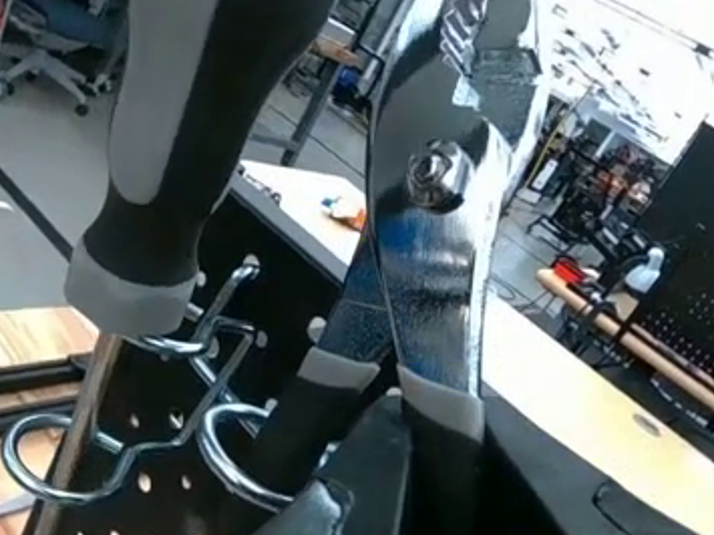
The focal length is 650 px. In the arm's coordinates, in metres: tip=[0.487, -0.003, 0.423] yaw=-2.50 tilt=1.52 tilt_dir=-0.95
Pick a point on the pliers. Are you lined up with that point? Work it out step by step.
Pliers: at (437, 167)
Going straight down, the gripper lands: below the picture
Offset right in the picture ~ -0.019 m
Offset up in the picture ~ 0.002 m
Picture right, in the arm's axes = (cos(yaw), sin(yaw)) = (cos(-2.50), sin(-2.50)) = (-0.801, -0.598)
Picture up, in the arm's axes = (-sin(yaw), cos(yaw)) = (0.598, -0.801)
Move = offset right * picture right + offset up * picture up = -0.019 * (-0.801, -0.598) + 0.002 * (0.598, -0.801) = (0.016, 0.010) m
Goal = tip + move = (0.487, -0.003) + (0.016, 0.010) = (0.503, 0.007) m
Length of the move = sqrt(0.016**2 + 0.010**2) = 0.019 m
Lined up (within 0.02 m)? 0.019 < 0.02, so yes
